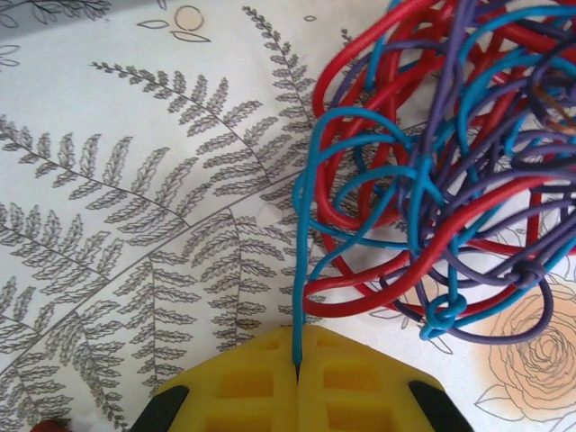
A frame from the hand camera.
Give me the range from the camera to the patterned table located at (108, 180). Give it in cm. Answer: 9.1 cm
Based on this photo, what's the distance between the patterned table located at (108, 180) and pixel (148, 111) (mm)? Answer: 21 mm
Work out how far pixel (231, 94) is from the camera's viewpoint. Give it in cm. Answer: 9.6 cm
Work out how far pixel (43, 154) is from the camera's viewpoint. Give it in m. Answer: 0.090 m
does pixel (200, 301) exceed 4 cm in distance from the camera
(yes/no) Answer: Yes
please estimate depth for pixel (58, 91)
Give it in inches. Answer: 3.6 in
